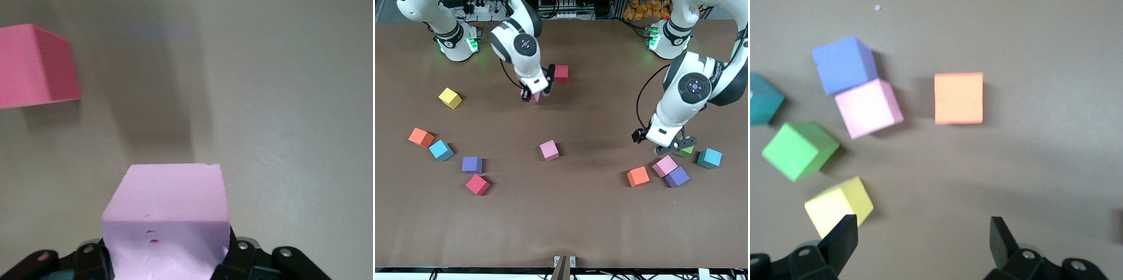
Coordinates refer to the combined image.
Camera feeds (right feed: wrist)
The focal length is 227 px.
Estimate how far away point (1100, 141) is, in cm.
34.1
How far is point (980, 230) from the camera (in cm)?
37.6
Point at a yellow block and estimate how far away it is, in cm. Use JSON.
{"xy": [838, 206], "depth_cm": 31.9}
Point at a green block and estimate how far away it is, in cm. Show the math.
Position in the image: (799, 149)
Opposite edges: (781, 171), (820, 125)
Size in the image = sqrt((820 - 781)^2 + (171 - 125)^2) = 60 px
True size ≈ 8.8 cm
Distance from the camera = focal length * true size / size in the image = 227 * 8.8 / 60 = 33.3 cm
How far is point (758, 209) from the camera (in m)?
0.39
